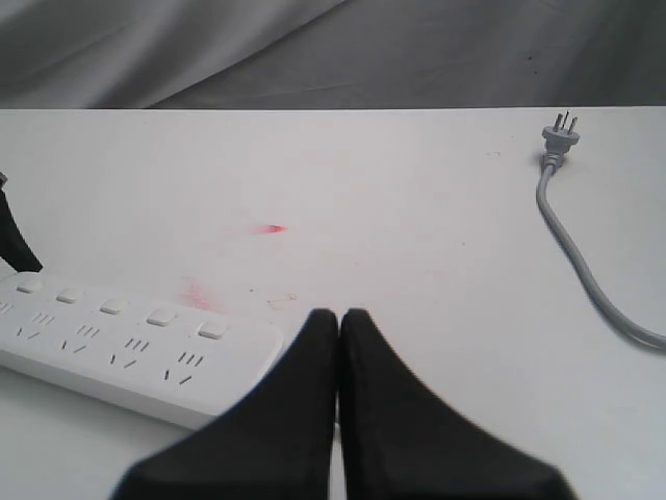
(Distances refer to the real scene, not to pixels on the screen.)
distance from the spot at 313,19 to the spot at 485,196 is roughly 81.0 cm
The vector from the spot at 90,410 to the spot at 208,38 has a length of 106.2 cm.
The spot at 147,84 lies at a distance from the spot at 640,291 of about 124.4 cm.
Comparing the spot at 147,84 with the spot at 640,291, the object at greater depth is the spot at 147,84.
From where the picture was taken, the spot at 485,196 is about 49.0 cm away.
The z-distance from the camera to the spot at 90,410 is 32.8 cm.
